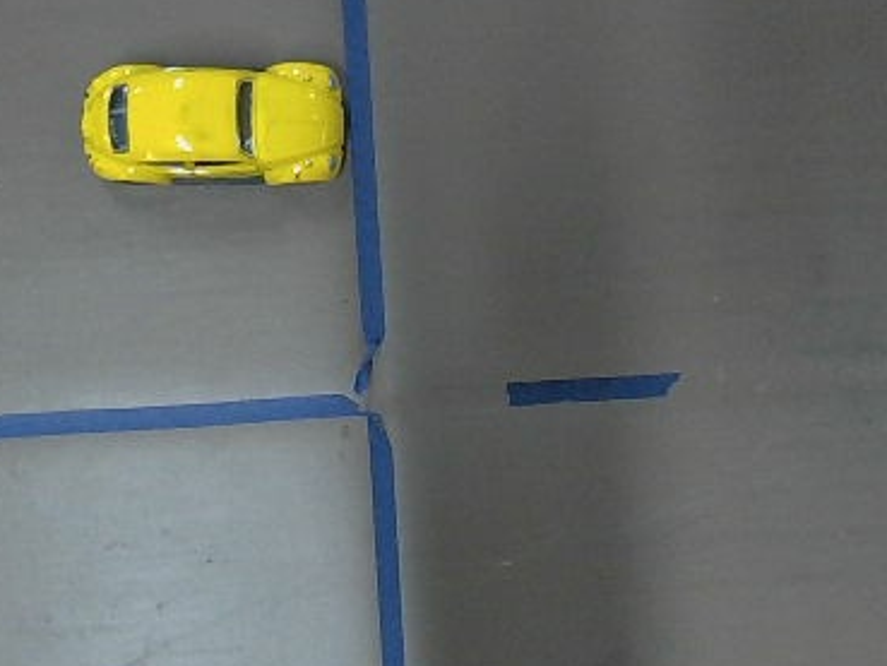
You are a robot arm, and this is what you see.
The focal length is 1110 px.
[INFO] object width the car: 1.8 inches
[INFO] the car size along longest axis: 4.2 inches
